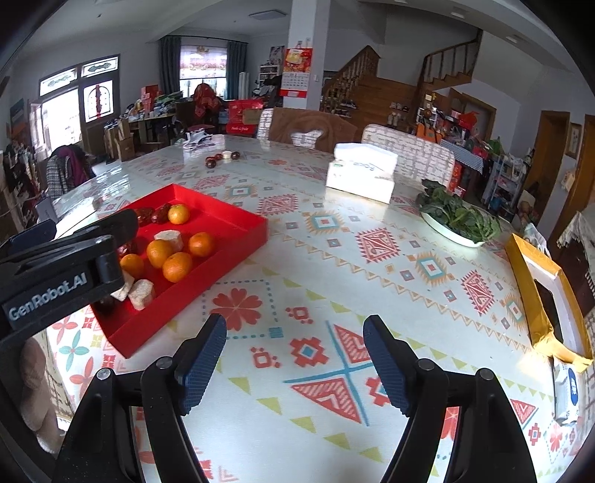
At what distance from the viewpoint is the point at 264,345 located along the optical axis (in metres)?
0.20

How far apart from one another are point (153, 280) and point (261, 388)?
0.587 feet

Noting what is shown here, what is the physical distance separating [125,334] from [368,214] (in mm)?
408

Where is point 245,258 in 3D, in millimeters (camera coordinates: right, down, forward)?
(-61, 2, 283)

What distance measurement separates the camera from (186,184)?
0.46m

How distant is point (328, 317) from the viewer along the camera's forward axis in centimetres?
22.6

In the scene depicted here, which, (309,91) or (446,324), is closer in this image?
(446,324)

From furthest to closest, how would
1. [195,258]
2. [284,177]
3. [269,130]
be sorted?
[269,130], [284,177], [195,258]

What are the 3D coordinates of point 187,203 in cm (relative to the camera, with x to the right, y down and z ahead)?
(-19.4, -9.6, 37.6)

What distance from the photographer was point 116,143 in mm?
2867

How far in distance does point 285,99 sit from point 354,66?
78.34 inches

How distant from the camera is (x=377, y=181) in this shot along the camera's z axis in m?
0.42

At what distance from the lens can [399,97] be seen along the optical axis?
2.92m

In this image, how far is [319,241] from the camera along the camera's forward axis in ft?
1.06

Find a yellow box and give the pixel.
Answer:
[547, 294]

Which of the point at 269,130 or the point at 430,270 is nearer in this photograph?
the point at 430,270

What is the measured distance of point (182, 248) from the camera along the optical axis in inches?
11.17

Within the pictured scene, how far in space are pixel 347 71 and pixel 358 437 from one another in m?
4.31

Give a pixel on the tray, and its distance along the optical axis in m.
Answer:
[238, 219], 0.320 m
